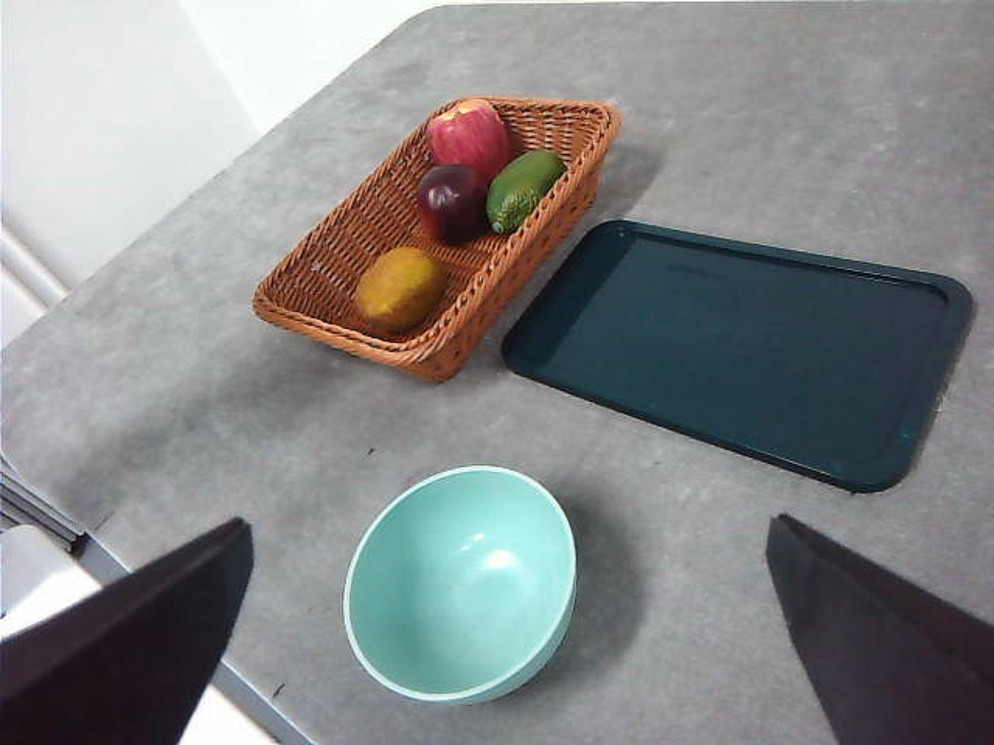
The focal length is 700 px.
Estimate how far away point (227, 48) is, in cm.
132.0
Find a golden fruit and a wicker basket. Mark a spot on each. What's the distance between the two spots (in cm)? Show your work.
Golden fruit: pixel (399, 287), depth ≈ 50.8 cm
Wicker basket: pixel (334, 294), depth ≈ 57.9 cm
Gap across the image ≈ 6.5 cm
Depth gap = 57.9 - 50.8 = 7.1 cm
Distance = √(gap across the image² + depth gap²) = √(6.5² + 7.1²) = 9.6 cm
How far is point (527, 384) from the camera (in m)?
0.483
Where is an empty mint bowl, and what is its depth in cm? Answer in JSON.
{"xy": [460, 584], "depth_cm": 38.7}
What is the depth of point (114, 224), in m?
1.352
